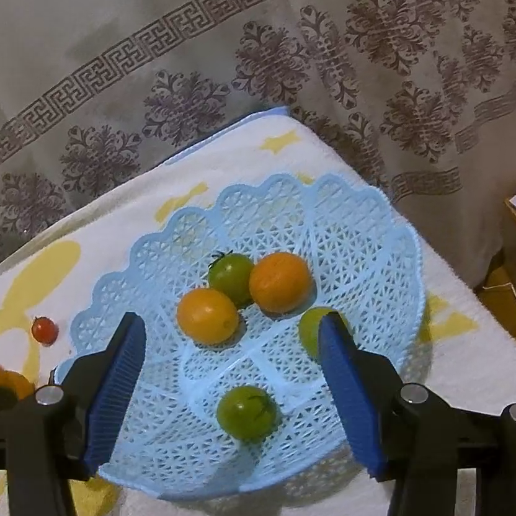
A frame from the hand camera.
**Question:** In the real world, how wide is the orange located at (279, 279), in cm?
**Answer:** ~4 cm.

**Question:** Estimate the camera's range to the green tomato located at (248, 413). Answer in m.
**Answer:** ~0.17 m.

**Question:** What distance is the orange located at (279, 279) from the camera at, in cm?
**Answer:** ~22 cm.

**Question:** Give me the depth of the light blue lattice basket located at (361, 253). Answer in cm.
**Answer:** ~22 cm.

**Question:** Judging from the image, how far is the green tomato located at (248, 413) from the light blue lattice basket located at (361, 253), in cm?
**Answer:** ~11 cm.

